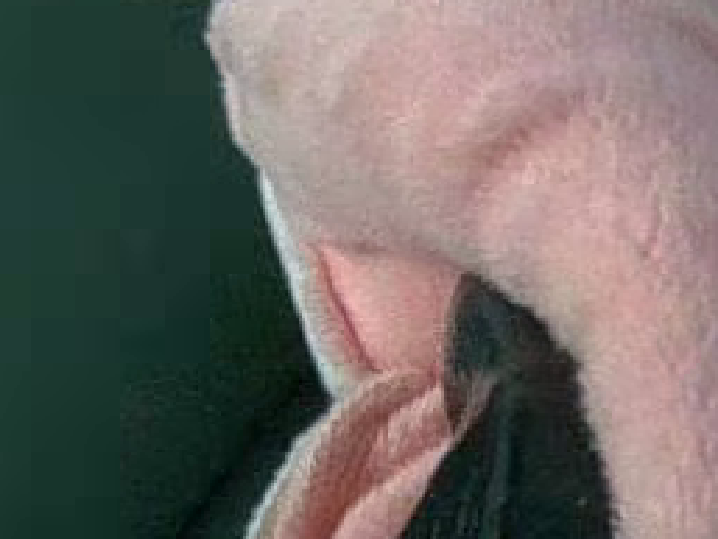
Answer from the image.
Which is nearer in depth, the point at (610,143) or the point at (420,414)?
point at (610,143)

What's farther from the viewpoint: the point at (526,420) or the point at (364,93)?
point at (364,93)

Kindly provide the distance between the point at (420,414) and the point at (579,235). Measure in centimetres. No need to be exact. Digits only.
4

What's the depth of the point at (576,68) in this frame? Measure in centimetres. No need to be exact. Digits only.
7

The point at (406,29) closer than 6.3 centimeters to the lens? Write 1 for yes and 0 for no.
0

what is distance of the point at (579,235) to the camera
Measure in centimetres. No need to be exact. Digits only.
6

